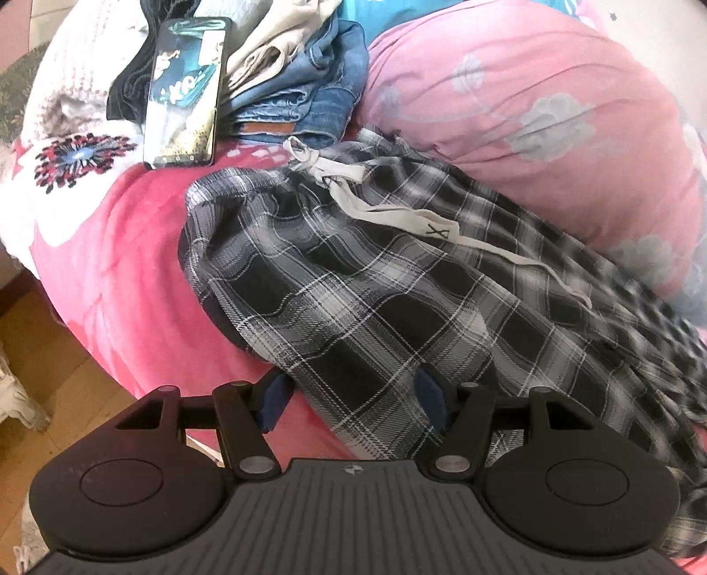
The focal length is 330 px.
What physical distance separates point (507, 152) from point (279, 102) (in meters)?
0.252

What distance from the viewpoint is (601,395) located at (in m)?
0.168

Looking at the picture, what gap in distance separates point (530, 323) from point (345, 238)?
5.33 inches

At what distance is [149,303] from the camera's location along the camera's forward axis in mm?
170

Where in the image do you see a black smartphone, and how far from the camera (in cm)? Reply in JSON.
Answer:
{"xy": [183, 88], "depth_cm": 23.9}

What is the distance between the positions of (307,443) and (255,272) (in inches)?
3.54

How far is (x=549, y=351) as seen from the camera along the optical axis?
18.6 cm

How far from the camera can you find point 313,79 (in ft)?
0.986

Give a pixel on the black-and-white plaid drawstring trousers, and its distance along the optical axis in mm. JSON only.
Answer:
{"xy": [376, 286], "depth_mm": 186}

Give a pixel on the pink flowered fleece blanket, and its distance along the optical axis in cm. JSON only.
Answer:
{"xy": [123, 247], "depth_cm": 18.4}

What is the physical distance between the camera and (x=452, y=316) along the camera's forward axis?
182 mm

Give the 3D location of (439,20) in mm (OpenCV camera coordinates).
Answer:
(93, -302, 268)

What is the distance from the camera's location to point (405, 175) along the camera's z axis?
0.314 m

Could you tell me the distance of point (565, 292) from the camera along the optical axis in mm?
230

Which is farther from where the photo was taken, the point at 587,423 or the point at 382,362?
the point at 382,362

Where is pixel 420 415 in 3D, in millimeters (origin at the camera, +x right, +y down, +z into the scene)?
(30, 58, 143)

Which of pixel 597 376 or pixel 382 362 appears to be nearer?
pixel 382 362

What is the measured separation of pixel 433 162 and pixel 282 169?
195 mm

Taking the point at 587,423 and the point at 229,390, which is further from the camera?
the point at 229,390

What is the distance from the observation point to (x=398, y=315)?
0.173m
